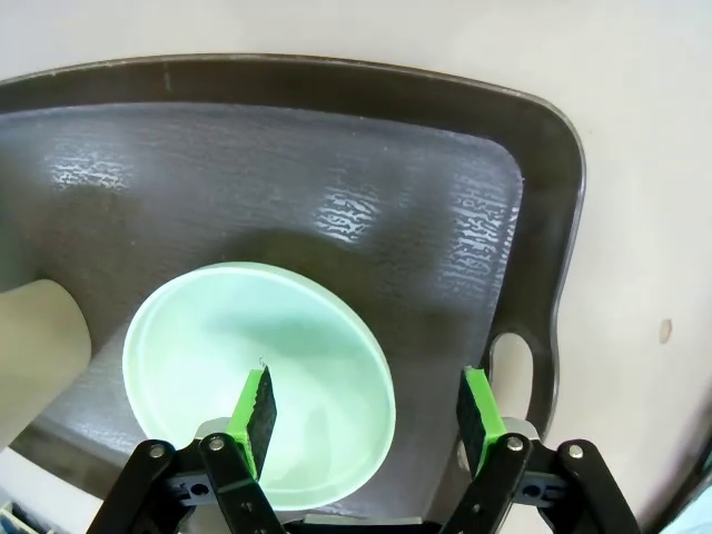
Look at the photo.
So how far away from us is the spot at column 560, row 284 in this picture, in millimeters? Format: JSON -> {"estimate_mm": 155}
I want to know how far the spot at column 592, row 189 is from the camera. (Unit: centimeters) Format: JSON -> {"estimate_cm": 16.9}
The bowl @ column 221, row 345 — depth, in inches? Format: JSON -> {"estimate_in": 6.4}
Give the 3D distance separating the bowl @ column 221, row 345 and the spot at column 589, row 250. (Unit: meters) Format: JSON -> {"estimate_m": 0.176}
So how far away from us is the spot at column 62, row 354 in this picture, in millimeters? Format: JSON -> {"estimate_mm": 186}
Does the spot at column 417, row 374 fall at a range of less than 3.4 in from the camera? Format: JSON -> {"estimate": false}
